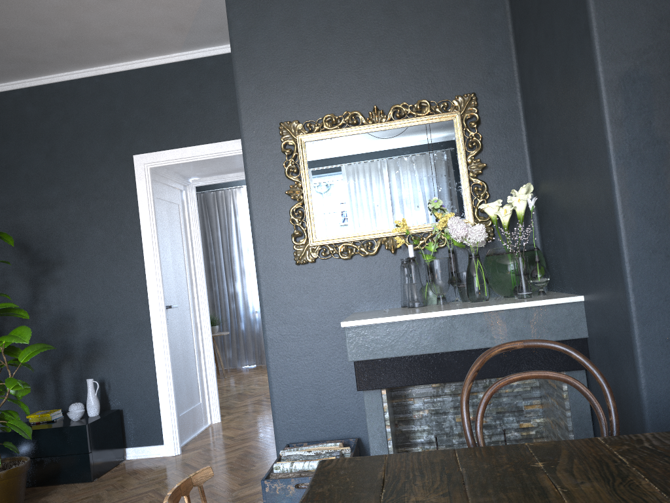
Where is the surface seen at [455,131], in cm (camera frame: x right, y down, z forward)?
(62, -67, 300)

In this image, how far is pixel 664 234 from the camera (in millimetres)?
1852

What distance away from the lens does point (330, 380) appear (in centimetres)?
308

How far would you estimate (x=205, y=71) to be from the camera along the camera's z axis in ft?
14.4

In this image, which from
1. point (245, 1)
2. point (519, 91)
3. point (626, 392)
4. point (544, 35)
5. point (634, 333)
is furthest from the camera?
point (245, 1)

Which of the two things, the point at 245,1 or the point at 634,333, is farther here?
the point at 245,1

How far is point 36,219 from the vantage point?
454cm

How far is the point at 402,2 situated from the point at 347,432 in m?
2.29

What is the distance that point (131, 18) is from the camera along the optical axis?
149 inches

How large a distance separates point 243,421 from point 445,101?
3.43 m

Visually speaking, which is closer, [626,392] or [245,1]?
[626,392]

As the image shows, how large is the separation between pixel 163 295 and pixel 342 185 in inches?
78.7

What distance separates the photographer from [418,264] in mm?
3035

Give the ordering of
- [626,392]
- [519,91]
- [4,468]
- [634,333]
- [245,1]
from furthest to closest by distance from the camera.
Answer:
[4,468], [245,1], [519,91], [626,392], [634,333]

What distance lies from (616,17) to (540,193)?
1.08 metres

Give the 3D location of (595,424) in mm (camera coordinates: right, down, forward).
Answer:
(1077, 678, 2403)

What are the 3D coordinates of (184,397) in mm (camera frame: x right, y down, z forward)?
(-1235, 1121, 4772)

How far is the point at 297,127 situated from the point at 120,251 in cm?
207

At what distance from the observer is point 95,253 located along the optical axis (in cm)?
447

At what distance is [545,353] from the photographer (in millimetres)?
2382

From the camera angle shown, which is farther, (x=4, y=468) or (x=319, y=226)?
(x=4, y=468)

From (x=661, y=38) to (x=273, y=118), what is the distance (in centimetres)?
189

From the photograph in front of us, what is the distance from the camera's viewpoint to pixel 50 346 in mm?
3550
